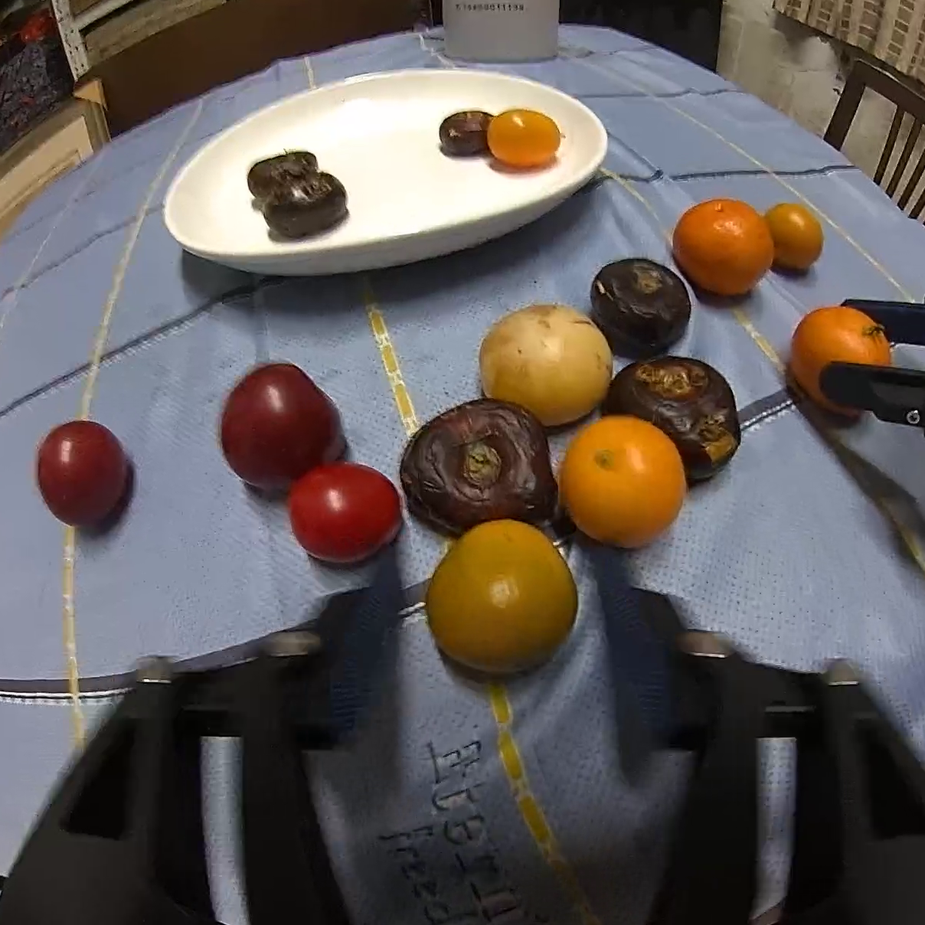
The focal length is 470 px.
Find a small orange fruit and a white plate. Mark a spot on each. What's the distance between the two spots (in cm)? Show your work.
Small orange fruit: at (620, 475), depth: about 11.2 cm
White plate: at (416, 201), depth: about 22.1 cm
Offset across the image: about 15.0 cm
Depth offset = 22.1 - 11.2 = 10.9 cm
Straight-line distance = sqrt(offset across the image^2 + depth offset^2) = sqrt(15.0^2 + 10.9^2) = 18.5 cm
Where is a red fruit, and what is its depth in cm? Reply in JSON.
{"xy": [280, 426], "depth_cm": 11.8}
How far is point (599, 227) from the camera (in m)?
0.22
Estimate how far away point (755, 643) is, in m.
0.11
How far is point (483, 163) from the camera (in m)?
0.24
